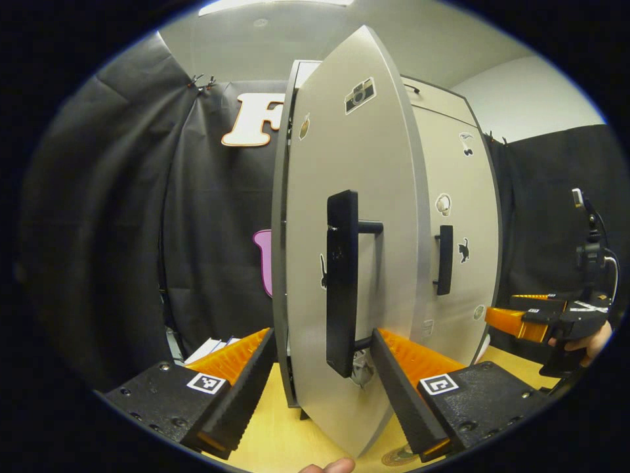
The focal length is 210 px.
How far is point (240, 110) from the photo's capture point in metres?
0.625

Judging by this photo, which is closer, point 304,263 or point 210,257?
point 304,263

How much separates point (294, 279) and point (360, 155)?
21.2cm

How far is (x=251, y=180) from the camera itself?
0.644 meters

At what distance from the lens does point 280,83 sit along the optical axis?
645 mm

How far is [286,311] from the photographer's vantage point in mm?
327

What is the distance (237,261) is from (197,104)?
0.749 metres

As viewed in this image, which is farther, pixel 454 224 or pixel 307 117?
pixel 454 224

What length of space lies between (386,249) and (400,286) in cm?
3.1

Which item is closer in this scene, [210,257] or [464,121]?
[464,121]

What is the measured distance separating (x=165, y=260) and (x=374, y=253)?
0.666 m

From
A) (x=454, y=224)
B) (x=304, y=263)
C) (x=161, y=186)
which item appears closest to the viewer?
(x=304, y=263)

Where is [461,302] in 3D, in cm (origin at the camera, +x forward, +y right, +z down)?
(36.5, 32.6, 16.8)

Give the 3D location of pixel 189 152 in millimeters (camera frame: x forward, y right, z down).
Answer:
(582, -442, -331)

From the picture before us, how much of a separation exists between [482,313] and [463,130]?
0.552m

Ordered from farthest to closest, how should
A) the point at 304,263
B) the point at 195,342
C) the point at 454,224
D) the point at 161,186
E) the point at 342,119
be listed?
the point at 195,342, the point at 161,186, the point at 454,224, the point at 304,263, the point at 342,119

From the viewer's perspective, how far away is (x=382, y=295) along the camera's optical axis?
0.139 metres

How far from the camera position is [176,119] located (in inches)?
19.79

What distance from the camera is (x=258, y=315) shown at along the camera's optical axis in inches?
25.73

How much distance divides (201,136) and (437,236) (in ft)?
2.648

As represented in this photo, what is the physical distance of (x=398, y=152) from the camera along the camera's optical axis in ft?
0.420

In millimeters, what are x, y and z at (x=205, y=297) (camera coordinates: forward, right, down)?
(621, -376, 232)

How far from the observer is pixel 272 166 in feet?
2.140
